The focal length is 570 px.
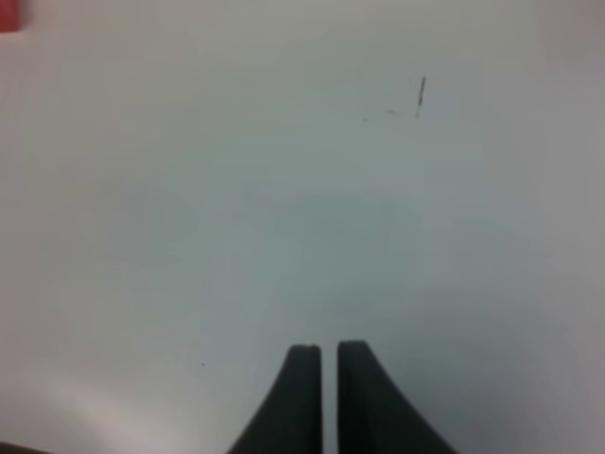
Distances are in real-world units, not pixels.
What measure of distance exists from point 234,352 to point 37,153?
0.16 metres

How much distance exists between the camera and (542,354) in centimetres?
33.0

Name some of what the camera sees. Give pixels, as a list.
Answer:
- red cube (8,14)

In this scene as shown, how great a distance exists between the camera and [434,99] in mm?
378

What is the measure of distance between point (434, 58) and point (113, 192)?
225 millimetres

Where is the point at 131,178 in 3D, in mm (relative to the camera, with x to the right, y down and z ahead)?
(-101, -29, 339)

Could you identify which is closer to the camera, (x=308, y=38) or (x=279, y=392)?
(x=279, y=392)

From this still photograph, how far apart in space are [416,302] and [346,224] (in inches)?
2.39

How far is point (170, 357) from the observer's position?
0.31m

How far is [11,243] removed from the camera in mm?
319

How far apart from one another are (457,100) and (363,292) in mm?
146

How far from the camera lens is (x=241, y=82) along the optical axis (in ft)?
1.21

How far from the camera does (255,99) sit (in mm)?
364

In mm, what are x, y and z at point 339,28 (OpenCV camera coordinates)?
(24, -134, 388)

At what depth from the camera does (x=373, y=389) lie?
0.10m

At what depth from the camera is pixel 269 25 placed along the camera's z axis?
0.38 metres

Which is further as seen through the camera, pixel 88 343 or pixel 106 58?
pixel 106 58
